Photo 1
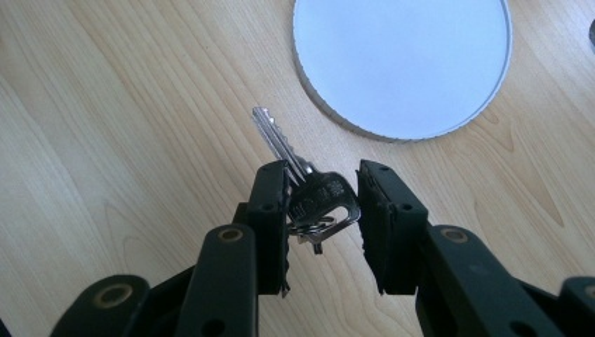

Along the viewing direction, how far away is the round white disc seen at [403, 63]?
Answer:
I'd say 23.0cm.
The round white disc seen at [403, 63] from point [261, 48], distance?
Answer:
~10.8cm
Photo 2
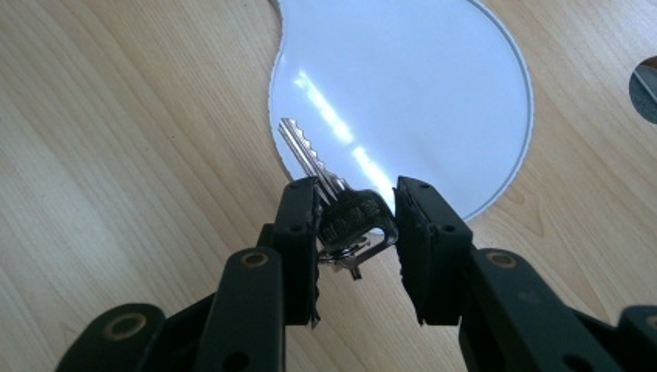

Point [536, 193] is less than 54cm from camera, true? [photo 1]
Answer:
yep
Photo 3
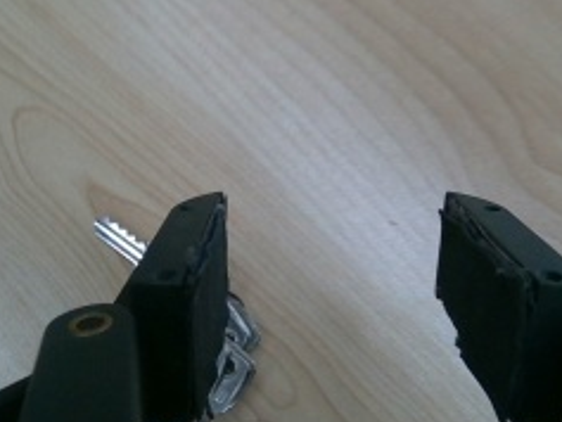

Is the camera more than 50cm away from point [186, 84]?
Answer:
nope
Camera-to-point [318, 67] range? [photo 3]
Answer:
Roughly 19.3cm.
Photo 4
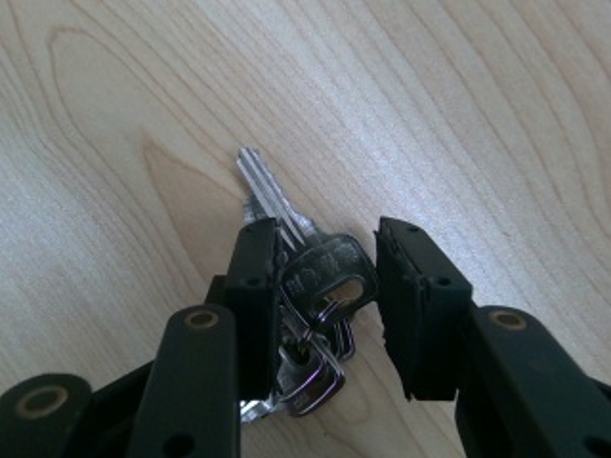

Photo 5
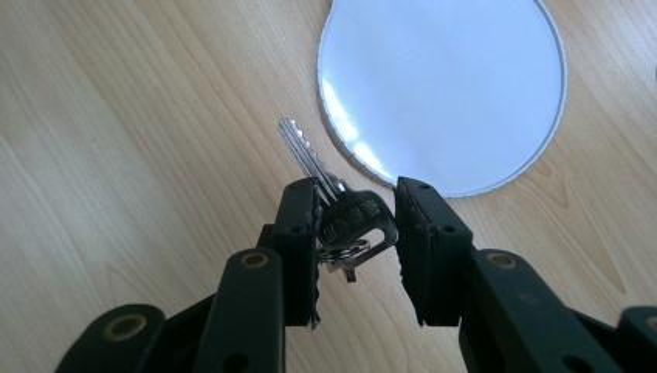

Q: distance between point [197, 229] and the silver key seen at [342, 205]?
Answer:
About 14.9cm.
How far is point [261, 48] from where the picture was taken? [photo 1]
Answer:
I'd say 23.2cm.
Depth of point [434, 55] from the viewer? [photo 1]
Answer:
It's 23.3cm away.
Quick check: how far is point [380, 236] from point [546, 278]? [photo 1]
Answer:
Around 24.3cm, point to point.
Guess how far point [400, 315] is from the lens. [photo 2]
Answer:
About 21.6cm from the camera.
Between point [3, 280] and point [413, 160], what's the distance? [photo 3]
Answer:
I get 14.9cm.
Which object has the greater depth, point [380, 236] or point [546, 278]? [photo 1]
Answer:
Point [546, 278], it's more distant.
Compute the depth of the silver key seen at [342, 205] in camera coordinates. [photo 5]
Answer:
Approximately 10.5cm.
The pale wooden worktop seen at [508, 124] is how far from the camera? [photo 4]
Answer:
Around 12.3cm.
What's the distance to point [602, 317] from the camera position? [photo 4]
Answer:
Approximately 12.5cm.
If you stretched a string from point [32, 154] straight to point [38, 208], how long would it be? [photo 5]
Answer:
The distance is about 3.6cm.
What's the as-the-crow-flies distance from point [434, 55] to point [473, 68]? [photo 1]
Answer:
Best guess: 3.2cm.
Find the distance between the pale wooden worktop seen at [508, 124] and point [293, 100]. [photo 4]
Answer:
Around 6.4cm, point to point.
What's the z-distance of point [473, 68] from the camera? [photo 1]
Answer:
It's 23.4cm away.
